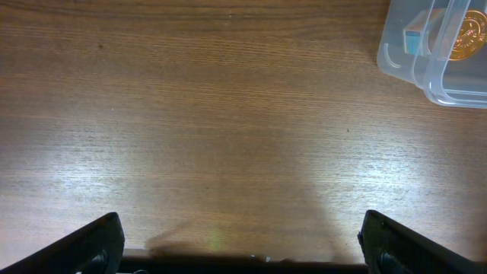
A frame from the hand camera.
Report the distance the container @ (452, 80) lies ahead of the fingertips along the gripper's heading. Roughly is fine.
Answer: Around 20 centimeters
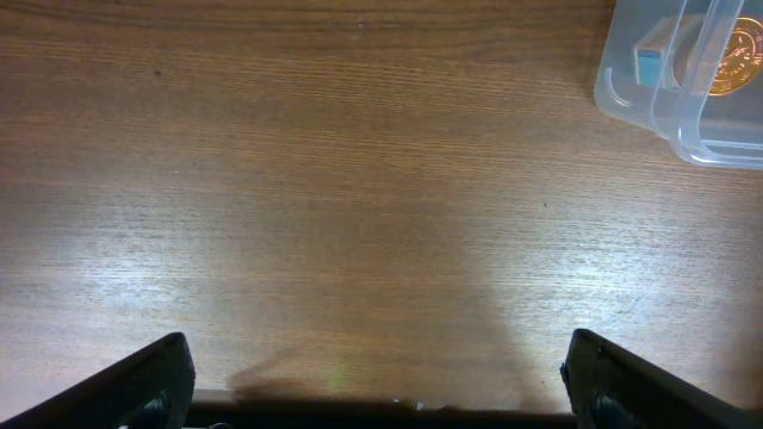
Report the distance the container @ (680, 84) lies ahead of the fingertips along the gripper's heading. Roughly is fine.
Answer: Around 10 centimeters
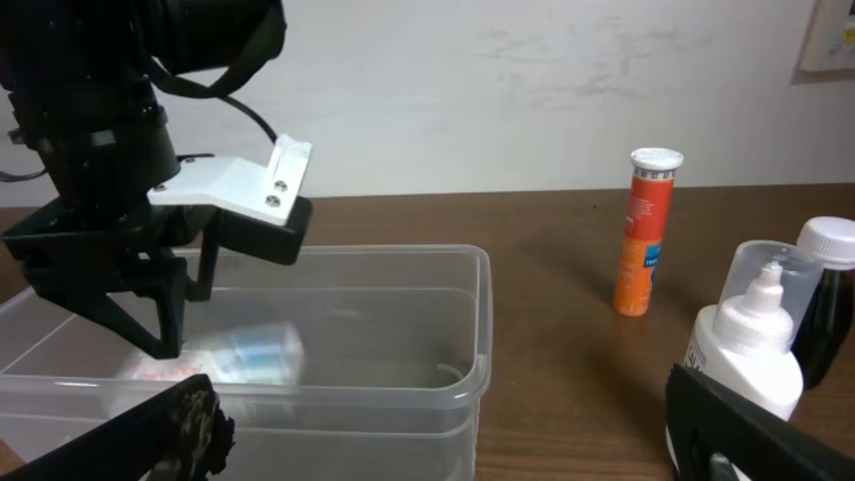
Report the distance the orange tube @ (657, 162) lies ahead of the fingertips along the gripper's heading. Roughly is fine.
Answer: Around 23 centimeters
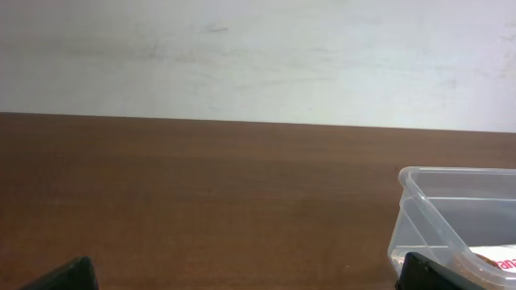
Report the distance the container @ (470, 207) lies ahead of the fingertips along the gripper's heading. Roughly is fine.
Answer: Around 19 centimeters
